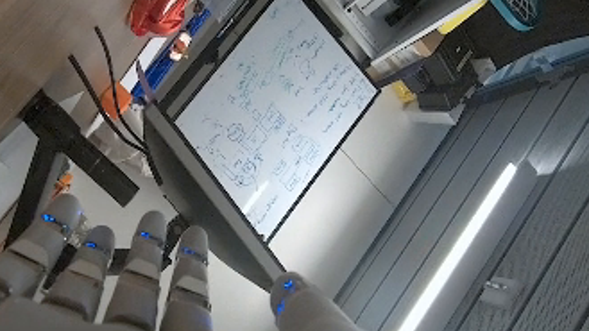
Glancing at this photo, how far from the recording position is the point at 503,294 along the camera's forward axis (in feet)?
5.87

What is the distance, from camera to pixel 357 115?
2.38m

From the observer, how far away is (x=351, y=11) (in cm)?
245.0

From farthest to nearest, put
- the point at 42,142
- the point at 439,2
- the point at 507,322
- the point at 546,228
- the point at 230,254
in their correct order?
1. the point at 439,2
2. the point at 546,228
3. the point at 507,322
4. the point at 230,254
5. the point at 42,142

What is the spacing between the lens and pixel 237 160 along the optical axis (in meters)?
2.07

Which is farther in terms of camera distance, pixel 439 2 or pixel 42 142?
pixel 439 2

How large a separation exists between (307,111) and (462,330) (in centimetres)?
120.2

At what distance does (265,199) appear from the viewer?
2135mm

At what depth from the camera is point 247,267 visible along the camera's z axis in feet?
2.05

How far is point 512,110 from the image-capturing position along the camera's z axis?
8.531 ft

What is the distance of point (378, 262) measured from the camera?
248.9cm

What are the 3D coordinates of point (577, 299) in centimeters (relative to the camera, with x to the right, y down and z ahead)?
(97.4, 45.8, 161.8)

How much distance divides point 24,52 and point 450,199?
7.767 feet

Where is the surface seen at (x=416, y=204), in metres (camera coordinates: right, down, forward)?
(0.701, 0.240, 2.612)

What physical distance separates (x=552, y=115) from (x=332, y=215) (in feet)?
3.74

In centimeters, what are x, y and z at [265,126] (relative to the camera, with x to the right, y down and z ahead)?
(-16.5, -18.3, 214.4)

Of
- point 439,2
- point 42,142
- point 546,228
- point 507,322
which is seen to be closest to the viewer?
point 42,142

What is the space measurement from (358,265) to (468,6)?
1362 millimetres

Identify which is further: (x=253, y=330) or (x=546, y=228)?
(x=253, y=330)

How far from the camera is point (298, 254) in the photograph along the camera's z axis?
2.42m

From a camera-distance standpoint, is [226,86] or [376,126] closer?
[226,86]

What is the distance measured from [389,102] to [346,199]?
0.60 meters

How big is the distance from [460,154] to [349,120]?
73.9 centimetres
